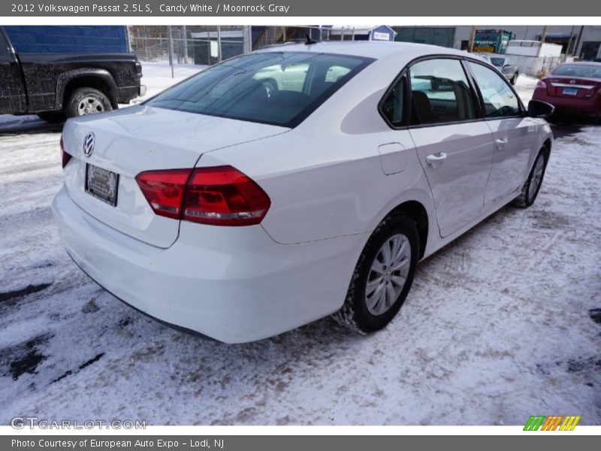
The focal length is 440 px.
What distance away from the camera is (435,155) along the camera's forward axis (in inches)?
103

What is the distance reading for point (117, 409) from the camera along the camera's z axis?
2.03 m

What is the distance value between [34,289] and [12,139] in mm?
5366

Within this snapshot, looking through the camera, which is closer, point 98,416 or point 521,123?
point 98,416

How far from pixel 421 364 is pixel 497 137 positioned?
197 cm

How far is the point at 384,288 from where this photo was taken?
255 centimetres

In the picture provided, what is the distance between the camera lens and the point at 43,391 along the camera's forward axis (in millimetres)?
2104

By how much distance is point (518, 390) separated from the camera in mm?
2217

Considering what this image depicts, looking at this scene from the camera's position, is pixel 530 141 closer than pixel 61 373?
No

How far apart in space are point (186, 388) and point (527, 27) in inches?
2481

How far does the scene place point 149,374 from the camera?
224 cm

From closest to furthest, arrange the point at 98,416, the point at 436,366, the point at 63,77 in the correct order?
the point at 98,416, the point at 436,366, the point at 63,77

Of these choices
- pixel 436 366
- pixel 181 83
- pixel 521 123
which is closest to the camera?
pixel 436 366

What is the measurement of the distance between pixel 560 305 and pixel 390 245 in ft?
4.66

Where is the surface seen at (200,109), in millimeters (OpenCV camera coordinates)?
(-542, -632, 2377)

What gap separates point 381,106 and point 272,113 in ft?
1.97

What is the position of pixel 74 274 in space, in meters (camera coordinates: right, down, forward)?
(-1.61, 0.35, 3.11)

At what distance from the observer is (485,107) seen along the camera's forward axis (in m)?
3.37

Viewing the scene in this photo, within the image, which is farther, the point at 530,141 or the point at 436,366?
the point at 530,141

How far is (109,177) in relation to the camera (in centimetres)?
204

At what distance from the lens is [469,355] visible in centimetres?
245

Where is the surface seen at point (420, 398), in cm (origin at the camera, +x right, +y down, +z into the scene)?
(59, 85, 213)

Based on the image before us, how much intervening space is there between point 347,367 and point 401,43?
2.15 m
